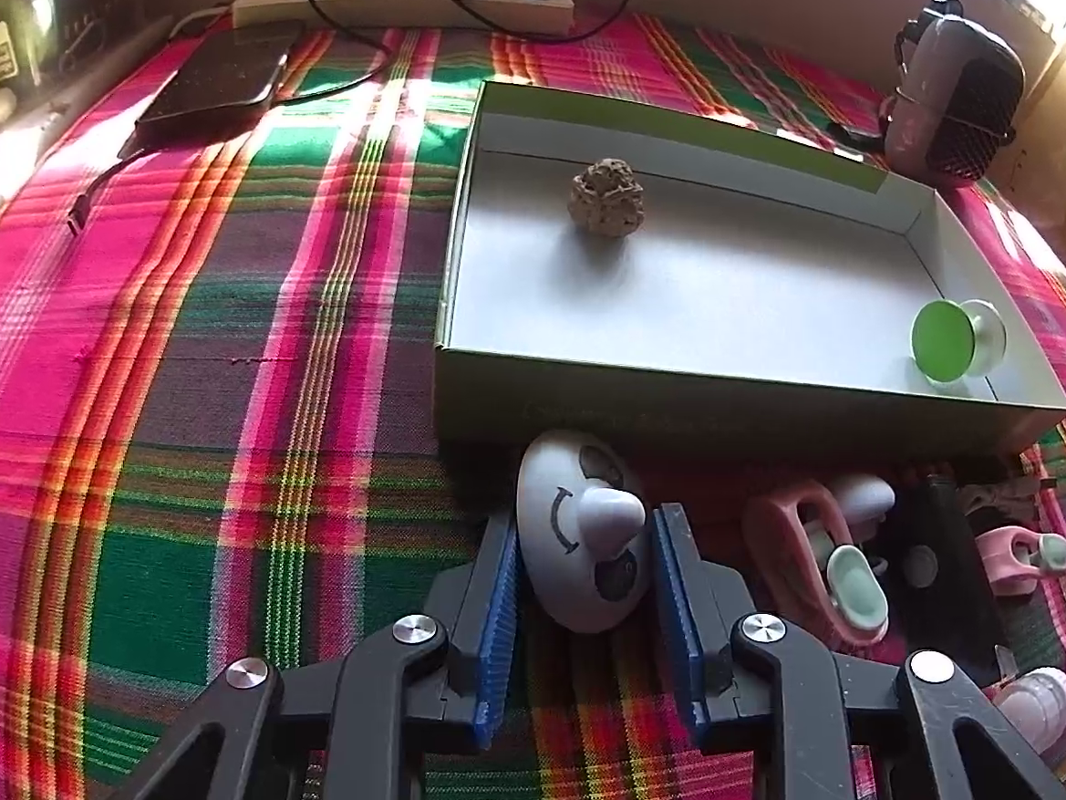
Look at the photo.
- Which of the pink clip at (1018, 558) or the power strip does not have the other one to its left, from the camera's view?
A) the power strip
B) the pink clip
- A
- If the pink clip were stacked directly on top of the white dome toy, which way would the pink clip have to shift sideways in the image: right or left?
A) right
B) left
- B
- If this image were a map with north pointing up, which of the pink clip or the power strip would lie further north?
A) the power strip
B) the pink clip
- A
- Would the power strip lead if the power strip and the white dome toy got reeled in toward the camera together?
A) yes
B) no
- B
